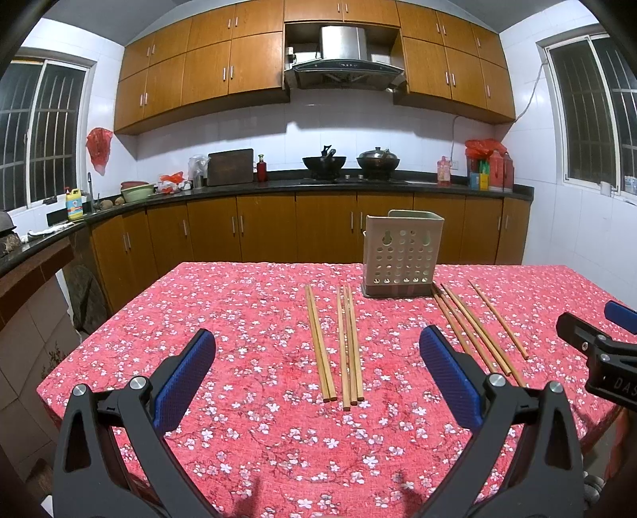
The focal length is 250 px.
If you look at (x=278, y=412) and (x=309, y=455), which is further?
(x=278, y=412)

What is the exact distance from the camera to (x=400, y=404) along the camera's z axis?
20.5 centimetres

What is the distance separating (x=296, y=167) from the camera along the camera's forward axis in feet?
6.359

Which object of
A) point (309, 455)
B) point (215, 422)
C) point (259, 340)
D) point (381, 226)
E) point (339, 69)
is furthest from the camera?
point (339, 69)

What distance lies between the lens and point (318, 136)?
6.091 ft

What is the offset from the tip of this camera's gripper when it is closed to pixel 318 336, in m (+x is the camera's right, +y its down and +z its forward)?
(0.001, 0.067, 0.183)

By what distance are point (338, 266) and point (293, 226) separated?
3.351 ft

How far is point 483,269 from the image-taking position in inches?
20.45

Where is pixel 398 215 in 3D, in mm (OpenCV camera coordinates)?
(147, -78, 427)

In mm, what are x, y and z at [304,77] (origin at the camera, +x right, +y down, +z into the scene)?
(-96, -1335, 1452)

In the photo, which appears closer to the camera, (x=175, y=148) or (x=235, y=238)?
(x=235, y=238)

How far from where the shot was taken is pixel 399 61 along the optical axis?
1.404 meters

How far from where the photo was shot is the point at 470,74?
1.289m

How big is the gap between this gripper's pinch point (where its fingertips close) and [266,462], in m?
0.140

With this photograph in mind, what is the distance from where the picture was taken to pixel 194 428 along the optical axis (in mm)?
168

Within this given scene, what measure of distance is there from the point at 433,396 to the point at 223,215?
5.070 feet

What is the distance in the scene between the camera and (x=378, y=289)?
1.363 ft

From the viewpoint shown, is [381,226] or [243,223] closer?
[381,226]

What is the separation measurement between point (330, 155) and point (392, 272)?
1.287m

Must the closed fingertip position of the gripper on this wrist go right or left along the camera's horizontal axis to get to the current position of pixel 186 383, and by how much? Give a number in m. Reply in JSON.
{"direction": "left", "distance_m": 0.053}

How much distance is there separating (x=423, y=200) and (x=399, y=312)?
51.93 inches

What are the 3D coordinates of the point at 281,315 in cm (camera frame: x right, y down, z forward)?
(-5.6, 8.7, 36.9)

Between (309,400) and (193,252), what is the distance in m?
1.631

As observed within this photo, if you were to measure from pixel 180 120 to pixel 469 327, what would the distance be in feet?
8.163

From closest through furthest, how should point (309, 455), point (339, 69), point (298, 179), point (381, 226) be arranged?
point (309, 455)
point (381, 226)
point (339, 69)
point (298, 179)

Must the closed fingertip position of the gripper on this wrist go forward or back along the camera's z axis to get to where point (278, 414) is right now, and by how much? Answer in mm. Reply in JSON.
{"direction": "forward", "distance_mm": 69}

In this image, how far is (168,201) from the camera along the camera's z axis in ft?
4.785
